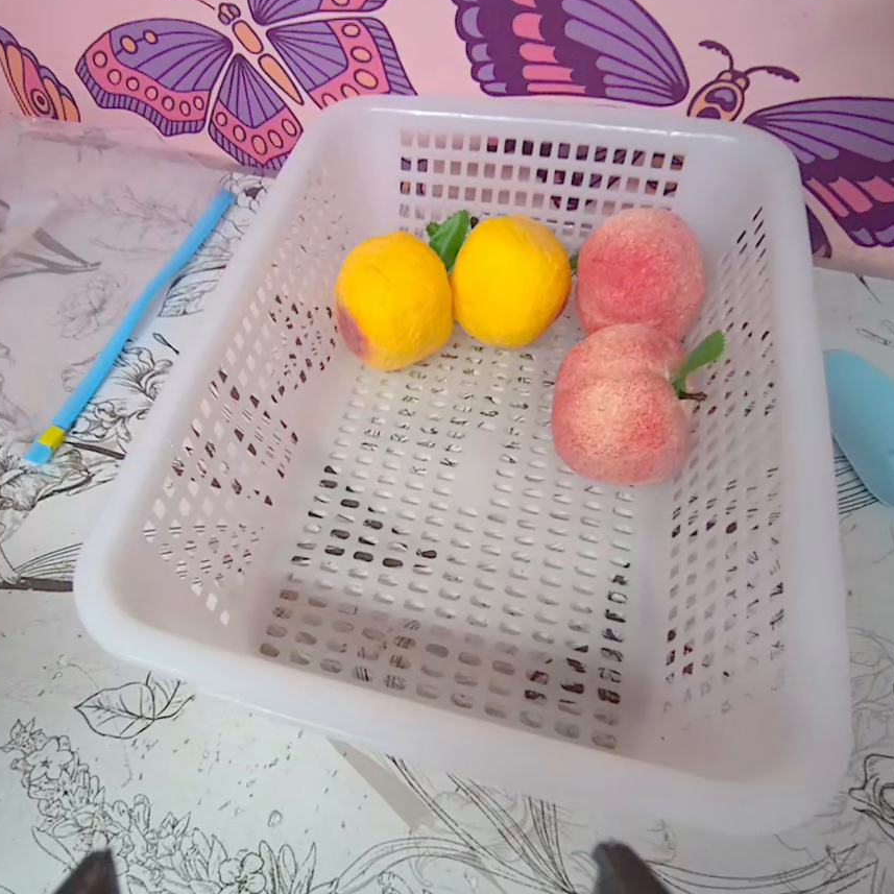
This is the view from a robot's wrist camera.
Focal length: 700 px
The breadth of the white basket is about 27 cm.
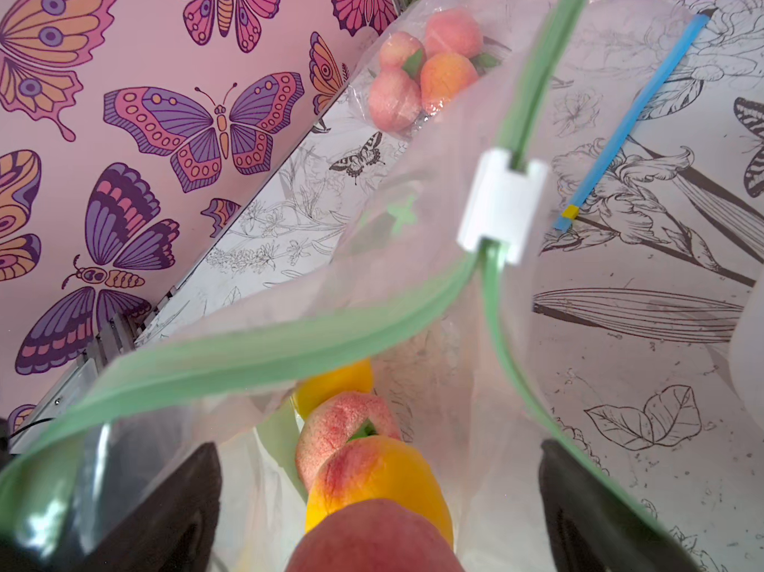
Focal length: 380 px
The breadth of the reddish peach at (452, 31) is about 7 cm.
